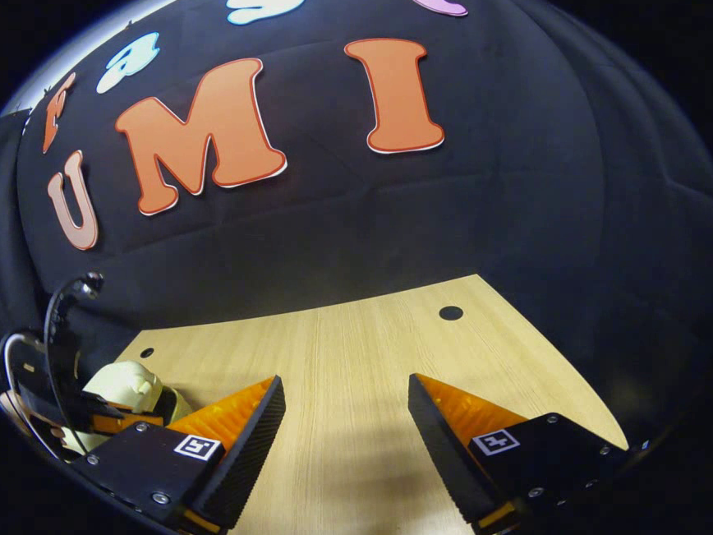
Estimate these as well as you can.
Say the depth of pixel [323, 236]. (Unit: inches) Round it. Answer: 21 inches
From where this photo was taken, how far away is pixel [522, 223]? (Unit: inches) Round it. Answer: 22 inches
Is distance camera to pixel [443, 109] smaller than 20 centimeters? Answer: no
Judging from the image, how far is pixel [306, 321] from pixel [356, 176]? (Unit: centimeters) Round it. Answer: 38 centimeters
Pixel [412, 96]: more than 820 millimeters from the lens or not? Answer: no
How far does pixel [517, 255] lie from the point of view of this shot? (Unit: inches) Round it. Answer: 24 inches
